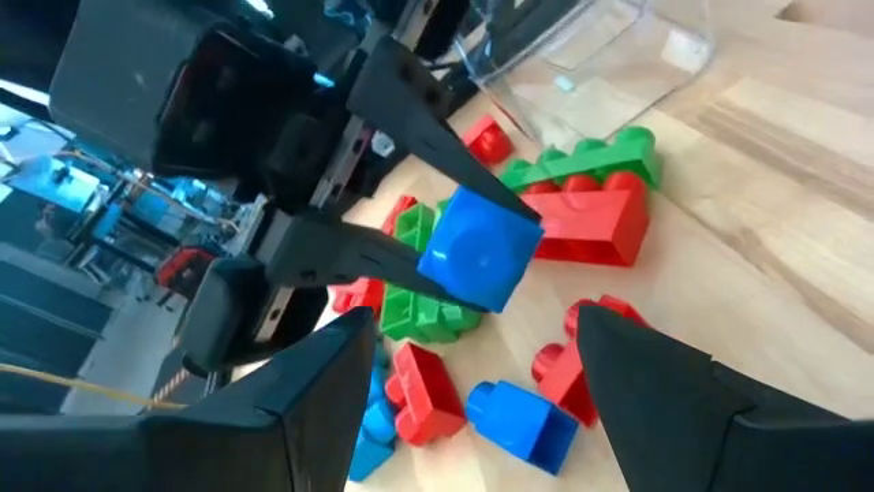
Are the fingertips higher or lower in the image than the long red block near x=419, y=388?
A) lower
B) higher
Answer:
B
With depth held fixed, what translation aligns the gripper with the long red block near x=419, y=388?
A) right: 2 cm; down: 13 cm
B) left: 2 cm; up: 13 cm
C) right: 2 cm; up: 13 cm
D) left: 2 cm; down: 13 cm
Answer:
D
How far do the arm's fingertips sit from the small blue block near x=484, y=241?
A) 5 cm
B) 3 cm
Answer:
B
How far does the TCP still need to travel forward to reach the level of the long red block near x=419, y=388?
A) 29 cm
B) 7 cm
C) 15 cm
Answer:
C
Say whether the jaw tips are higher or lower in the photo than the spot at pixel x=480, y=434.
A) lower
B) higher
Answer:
B
